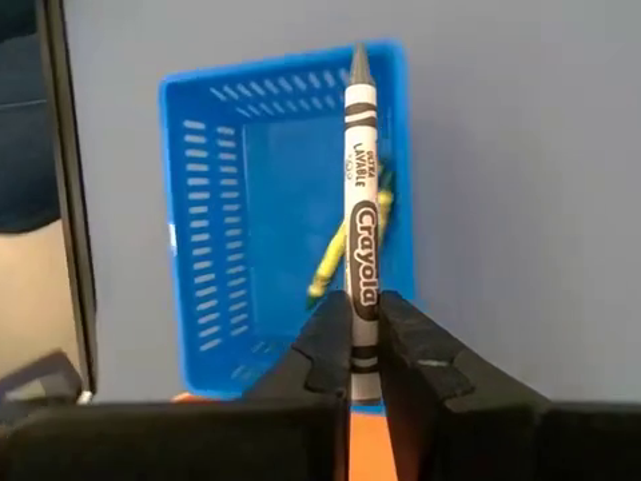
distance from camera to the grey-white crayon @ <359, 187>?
About 105 mm.

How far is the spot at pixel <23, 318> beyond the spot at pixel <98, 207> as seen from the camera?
About 1163 mm.

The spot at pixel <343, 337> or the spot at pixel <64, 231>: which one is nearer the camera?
The spot at pixel <343, 337>.

